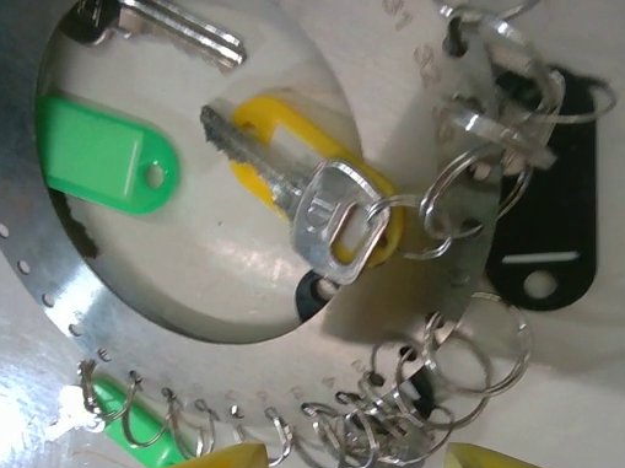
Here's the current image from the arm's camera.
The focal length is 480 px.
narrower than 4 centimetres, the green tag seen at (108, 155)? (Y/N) Y
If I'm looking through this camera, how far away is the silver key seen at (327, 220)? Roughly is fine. 10 centimetres from the camera.
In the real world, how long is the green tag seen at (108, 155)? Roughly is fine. That's around 4 centimetres.
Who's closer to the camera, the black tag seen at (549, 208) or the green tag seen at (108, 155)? The black tag, by the look of it.
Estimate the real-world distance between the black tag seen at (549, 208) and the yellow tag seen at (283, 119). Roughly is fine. I get 6 centimetres.
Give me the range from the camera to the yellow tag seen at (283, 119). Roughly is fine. Somewhere near 10 centimetres.
